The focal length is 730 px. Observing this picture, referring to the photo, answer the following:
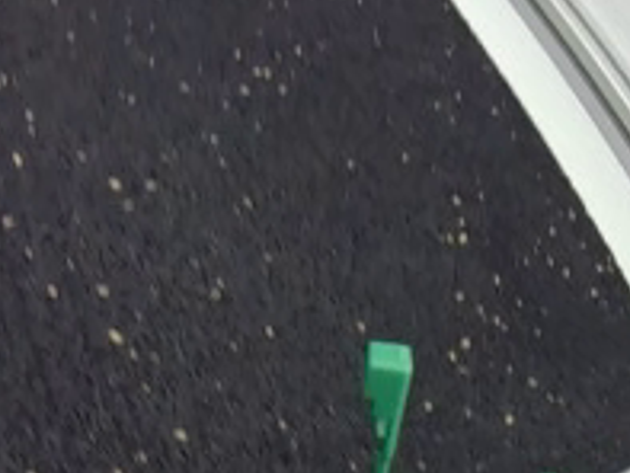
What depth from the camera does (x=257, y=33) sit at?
48.9 centimetres

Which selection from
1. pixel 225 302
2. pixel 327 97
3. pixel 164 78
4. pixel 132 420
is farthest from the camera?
pixel 327 97

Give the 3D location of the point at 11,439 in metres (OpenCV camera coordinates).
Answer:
(-0.142, 0.089, 0.306)

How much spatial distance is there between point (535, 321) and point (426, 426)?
0.348 feet

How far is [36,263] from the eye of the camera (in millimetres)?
356

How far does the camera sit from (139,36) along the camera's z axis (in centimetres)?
45.8

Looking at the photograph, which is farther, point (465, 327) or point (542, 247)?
point (542, 247)

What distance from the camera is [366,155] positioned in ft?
1.495

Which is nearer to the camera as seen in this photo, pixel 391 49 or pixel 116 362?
pixel 116 362

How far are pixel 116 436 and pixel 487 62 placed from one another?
1.278 feet

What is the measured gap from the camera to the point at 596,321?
1.438 ft

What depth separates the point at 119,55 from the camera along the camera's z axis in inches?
17.53

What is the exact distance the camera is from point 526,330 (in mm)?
418

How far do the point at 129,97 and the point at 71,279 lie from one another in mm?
128

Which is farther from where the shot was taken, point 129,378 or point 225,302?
point 225,302

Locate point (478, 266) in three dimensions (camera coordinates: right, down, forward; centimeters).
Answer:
(9.9, 1.8, 43.4)

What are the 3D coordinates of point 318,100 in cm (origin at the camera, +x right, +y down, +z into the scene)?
(0.1, -8.9, 47.0)

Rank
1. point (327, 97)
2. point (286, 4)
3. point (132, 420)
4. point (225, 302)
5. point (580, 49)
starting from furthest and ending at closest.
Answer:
1. point (580, 49)
2. point (286, 4)
3. point (327, 97)
4. point (225, 302)
5. point (132, 420)

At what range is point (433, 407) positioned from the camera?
374 millimetres

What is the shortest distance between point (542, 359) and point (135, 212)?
24.8cm

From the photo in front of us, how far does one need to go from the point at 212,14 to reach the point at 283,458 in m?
0.305

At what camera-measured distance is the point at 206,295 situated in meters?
0.373

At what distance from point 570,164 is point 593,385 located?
0.625 ft
